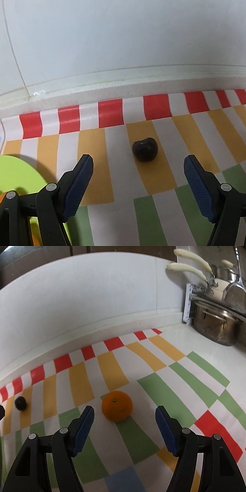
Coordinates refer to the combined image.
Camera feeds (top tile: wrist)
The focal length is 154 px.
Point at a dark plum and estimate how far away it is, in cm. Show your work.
Pixel: (145, 149)
Edge pixels: (133, 154), (158, 146)
Span in pixels = sqrt((158 - 133)^2 + (154 - 146)^2) = 26 px
Real span: about 3.0 cm
Depth = focal length * real span / span in pixels = 154 * 3.0 / 26 = 17.8 cm
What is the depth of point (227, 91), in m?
0.283
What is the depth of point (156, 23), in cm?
18.3
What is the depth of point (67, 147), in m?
0.193
